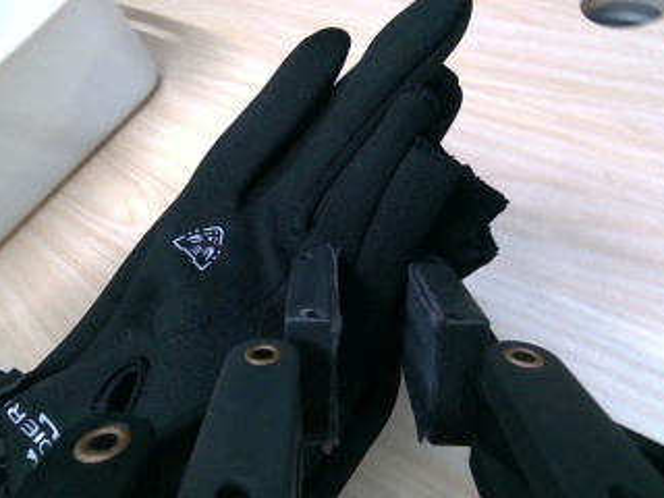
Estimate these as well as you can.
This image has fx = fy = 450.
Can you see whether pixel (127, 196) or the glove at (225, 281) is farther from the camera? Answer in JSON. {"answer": "pixel (127, 196)"}
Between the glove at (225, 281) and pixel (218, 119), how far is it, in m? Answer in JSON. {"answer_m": 0.255}
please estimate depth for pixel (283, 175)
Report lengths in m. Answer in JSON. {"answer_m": 0.117}
